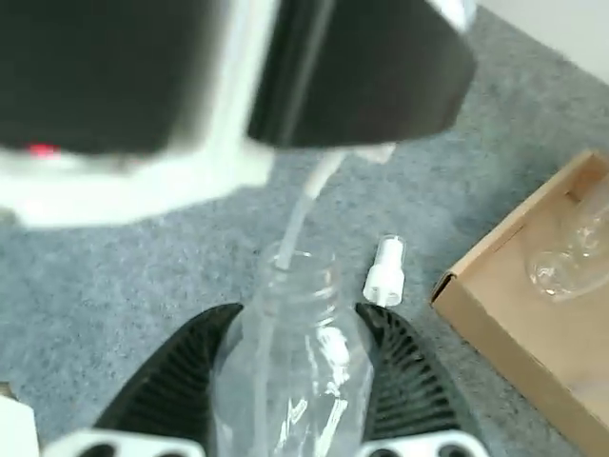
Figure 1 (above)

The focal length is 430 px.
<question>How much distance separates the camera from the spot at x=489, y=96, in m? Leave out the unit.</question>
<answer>0.372</answer>
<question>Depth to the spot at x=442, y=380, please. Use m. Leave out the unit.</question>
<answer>0.091</answer>
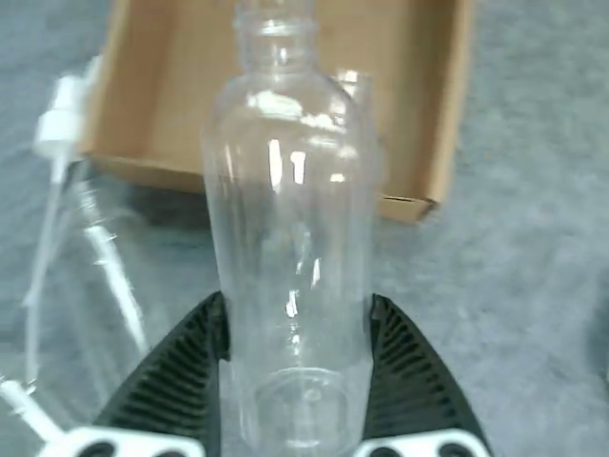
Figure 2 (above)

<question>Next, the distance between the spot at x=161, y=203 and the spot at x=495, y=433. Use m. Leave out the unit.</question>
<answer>0.183</answer>
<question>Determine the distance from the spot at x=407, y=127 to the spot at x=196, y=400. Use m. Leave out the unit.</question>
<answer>0.157</answer>
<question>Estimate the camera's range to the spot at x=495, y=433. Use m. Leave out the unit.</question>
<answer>0.181</answer>
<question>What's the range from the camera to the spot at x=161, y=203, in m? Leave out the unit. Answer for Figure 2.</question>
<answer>0.212</answer>
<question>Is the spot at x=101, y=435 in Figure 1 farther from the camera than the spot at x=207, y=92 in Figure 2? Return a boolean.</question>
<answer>false</answer>
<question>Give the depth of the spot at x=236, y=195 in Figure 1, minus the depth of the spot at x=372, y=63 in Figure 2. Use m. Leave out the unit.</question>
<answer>0.088</answer>
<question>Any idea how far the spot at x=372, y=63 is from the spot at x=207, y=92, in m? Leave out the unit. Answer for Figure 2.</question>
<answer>0.084</answer>
